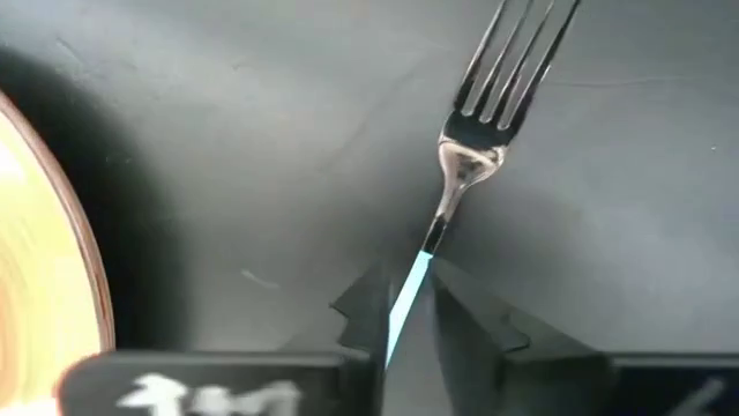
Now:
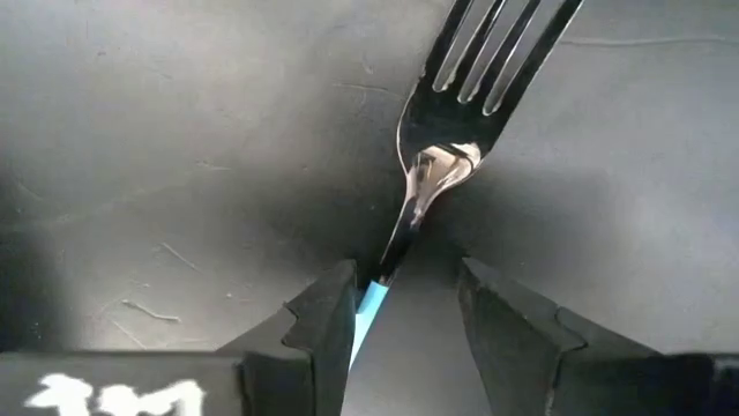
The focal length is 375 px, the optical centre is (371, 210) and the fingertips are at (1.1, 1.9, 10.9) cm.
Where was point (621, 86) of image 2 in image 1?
[597, 120]
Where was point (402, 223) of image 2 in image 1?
[442, 208]
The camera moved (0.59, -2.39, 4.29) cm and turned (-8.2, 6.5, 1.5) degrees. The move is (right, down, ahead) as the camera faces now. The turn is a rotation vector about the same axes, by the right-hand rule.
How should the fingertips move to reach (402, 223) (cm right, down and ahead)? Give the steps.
Same point in image 1: (442, 208)
Lens distortion: small
With the camera's turn undone = (442, 208) rotated by (8.2, -6.5, -1.5) degrees = (398, 153)
Disparity in y = 153 - 223 = -70 px
Pixels from centre = 153 - 210 = -57 px
Depth = (focal length * move down - pixels from centre * move ahead) / disparity = (375 * (-2.39) - (-57) * 4.29) / (-70) = (-896.25 - (-244.53)) / (-70) = -651.72 / (-70) = 9.3 cm
Right of the camera = (x - centre x) * depth / focal length = (402 - 371) * 9.3 / 375 = 0.8 cm
Down from the camera = (y - centre y) * depth / focal length = (223 - 210) * 9.3 / 375 = 0.3 cm
From the fingertips = (right, down, depth) - fingertips = (0.8, 0.3, 9.3) - (1.1, 1.9, 10.9) = (-0.3, -1.6, -1.6) cm
Between the fingers? no
